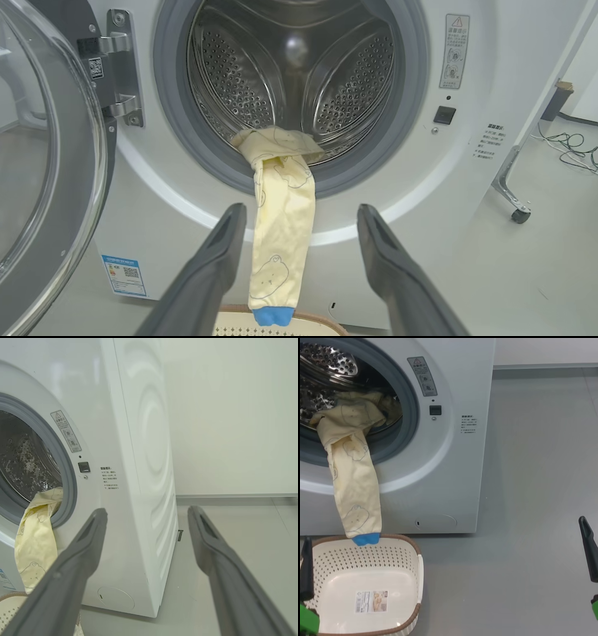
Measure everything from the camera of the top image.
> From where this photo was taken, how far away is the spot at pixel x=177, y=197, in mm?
442 mm
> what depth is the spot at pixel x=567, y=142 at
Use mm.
1827 mm
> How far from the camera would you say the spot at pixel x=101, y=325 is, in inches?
21.4 in
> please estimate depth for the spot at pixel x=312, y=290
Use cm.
53.2 cm
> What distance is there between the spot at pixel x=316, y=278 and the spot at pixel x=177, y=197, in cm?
27.4 cm
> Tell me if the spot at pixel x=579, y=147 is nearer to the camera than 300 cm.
Yes
